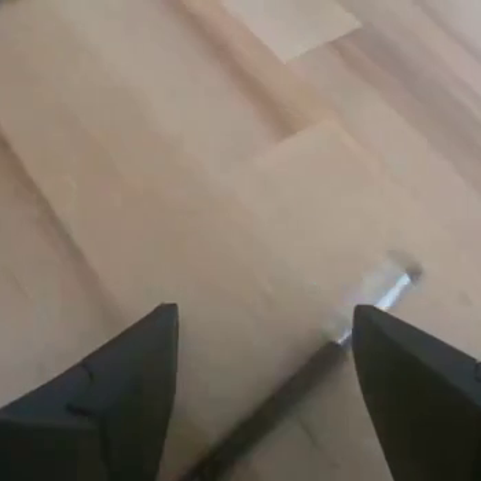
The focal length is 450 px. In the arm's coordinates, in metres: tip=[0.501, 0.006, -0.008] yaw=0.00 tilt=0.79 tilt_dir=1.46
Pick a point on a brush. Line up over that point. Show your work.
Brush: pixel (342, 341)
Where the gripper would land: (265, 329)
Gap right in the picture ≈ 0.021 m
Gap up in the picture ≈ -0.003 m
Picture right, in the arm's axes = (cos(yaw), sin(yaw)) = (cos(0.00), sin(0.00)) = (1.000, 0.000)
Picture up, in the arm's axes = (-sin(yaw), cos(yaw)) = (0.000, 1.000)
Move = gap right · picture right + gap up · picture up = 0.021 · (1.000, 0.000) + (-0.003) · (0.000, 1.000) = (0.021, -0.003) m
Goal = tip + move = (0.501, 0.006) + (0.021, -0.003) = (0.522, 0.003) m
Distance to move = √(0.021² + (-0.003)²) = 0.021 m
Lined up before the move (within 0.02 m)? 0.021 ≥ 0.02, so no
